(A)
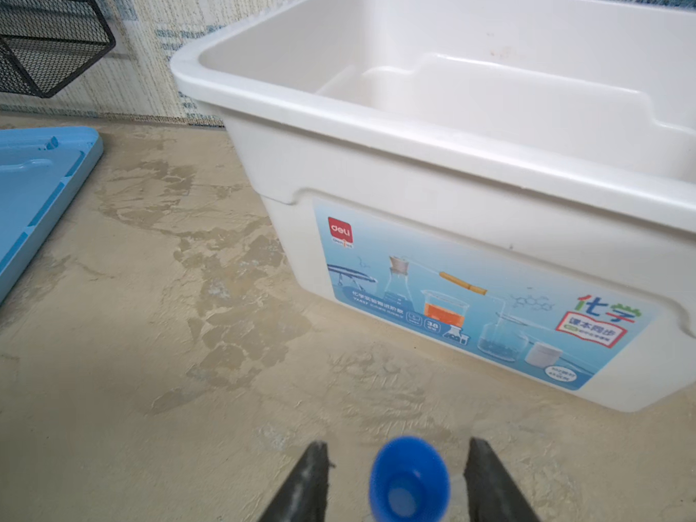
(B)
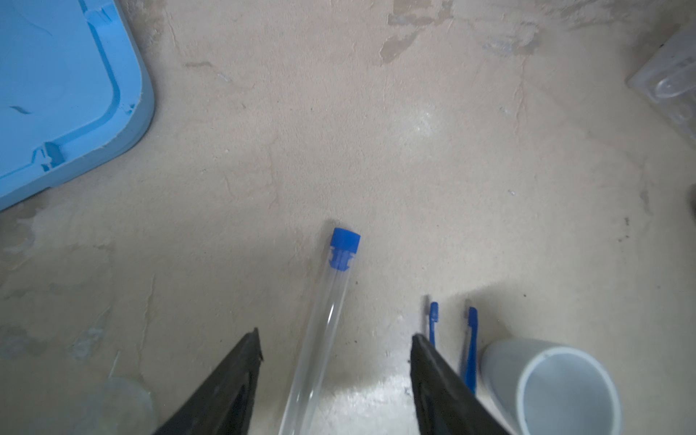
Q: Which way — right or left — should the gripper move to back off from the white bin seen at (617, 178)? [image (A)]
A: Left.
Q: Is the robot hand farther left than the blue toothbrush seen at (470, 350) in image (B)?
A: Yes.
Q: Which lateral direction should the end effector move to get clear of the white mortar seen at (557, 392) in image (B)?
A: Left.
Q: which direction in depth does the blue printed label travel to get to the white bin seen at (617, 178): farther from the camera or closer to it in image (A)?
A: Closer.
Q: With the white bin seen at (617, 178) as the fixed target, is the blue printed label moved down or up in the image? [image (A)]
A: Up.
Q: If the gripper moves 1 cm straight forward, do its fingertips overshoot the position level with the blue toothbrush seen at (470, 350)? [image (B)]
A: No.
